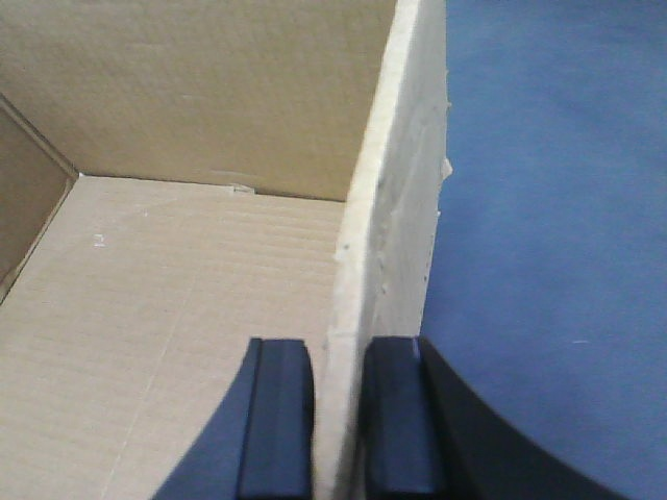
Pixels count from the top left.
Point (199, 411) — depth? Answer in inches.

Roughly 11.4 inches.

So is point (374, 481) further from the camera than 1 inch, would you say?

Yes.

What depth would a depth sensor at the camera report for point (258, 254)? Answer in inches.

Roughly 13.3 inches.

